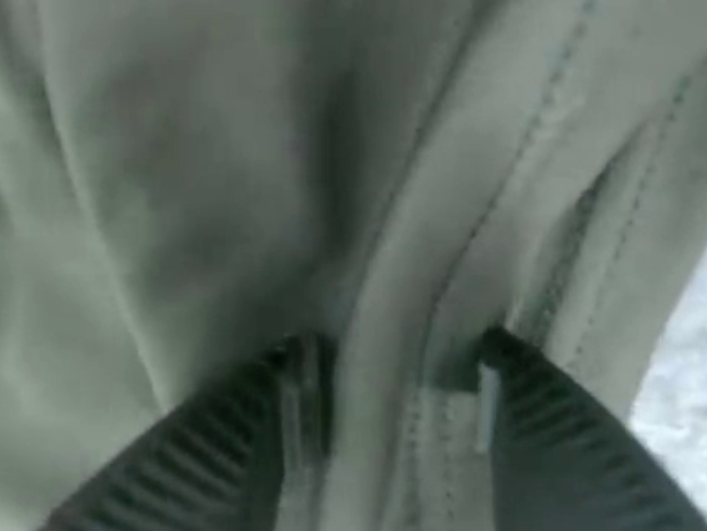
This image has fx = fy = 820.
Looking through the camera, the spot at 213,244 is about 0.116 m away.
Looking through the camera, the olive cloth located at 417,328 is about 0.118 m away.
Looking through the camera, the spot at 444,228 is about 0.111 m away.
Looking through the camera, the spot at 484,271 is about 0.113 m away.
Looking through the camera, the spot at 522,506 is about 0.096 m away.
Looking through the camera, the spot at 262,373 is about 0.117 m away.
